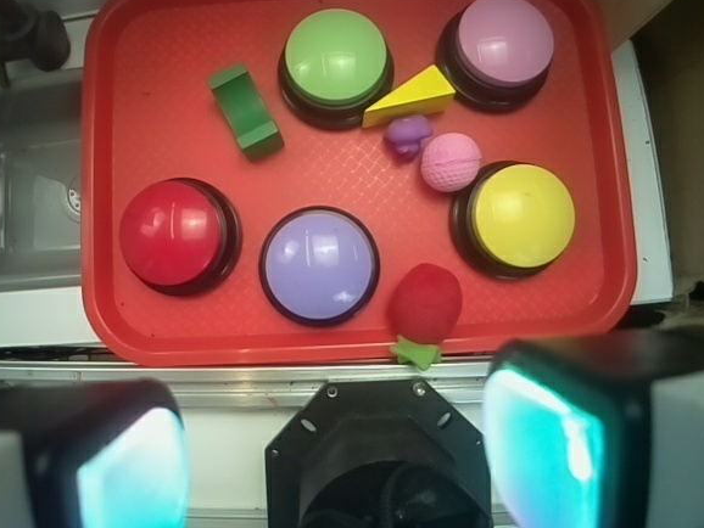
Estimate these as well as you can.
### So how far away from us is the red tray at <154, 110> in this picture?
Options: 194 mm | 303 mm | 80 mm | 125 mm
303 mm

### is the pale green button at <336, 56> closer than 400 mm to the camera
Options: No | Yes
Yes

### What's the camera's distance to the spot at <228, 392>?
Options: 290 mm | 545 mm
290 mm

### i need the depth for the spot at <70, 201>
Options: 206 mm | 300 mm
300 mm

### Now find how far the pale green button at <336, 56> is from the spot at <481, 316>.
Options: 214 mm | 306 mm | 622 mm | 436 mm
214 mm

### How far from the spot at <445, 237> is the red tray at <154, 110>?
Options: 510 mm | 247 mm
247 mm

### Distance from the spot at <277, 271> to the spot at <696, 251>?
Options: 585 mm | 328 mm
328 mm

### Let me know the depth of the spot at <445, 237>.
Options: 303 mm | 620 mm
303 mm

